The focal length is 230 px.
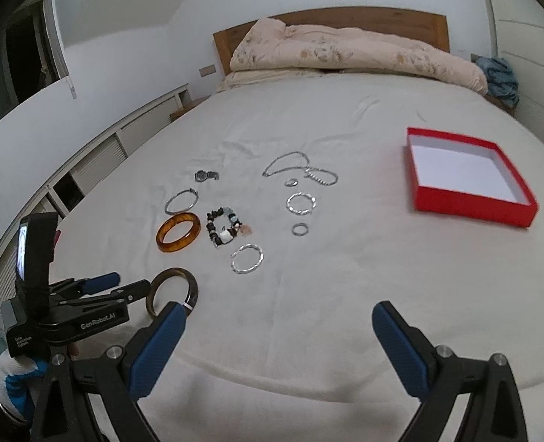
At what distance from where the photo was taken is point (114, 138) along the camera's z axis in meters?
1.266

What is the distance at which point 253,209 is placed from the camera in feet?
1.070

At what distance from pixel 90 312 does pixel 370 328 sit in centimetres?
23.3

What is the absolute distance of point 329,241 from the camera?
0.252 m

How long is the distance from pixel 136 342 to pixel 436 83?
4.708ft

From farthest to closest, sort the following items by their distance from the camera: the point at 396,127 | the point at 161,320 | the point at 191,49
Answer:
the point at 191,49 → the point at 396,127 → the point at 161,320

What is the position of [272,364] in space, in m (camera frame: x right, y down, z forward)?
(0.000, 0.119, 0.167)

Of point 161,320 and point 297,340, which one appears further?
point 297,340

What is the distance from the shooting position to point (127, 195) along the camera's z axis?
0.499 m

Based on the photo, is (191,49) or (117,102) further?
(191,49)

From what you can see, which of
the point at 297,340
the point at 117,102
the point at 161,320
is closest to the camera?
the point at 161,320

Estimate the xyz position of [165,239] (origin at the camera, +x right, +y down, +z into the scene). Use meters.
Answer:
(-0.161, 0.027, 0.326)

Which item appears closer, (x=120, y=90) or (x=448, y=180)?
(x=448, y=180)

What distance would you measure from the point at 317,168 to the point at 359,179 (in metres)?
0.076

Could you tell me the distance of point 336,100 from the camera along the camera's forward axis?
0.659 meters

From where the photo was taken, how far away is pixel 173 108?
176.4cm

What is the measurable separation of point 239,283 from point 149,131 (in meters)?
1.789

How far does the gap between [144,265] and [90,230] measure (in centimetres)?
29.7

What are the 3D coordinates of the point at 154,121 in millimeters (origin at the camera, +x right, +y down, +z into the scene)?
(-947, -815, 1588)

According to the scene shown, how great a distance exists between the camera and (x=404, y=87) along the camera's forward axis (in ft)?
2.459

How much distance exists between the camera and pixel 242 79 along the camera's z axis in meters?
1.323

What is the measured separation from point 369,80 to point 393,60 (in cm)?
28.2

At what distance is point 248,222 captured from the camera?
309 millimetres
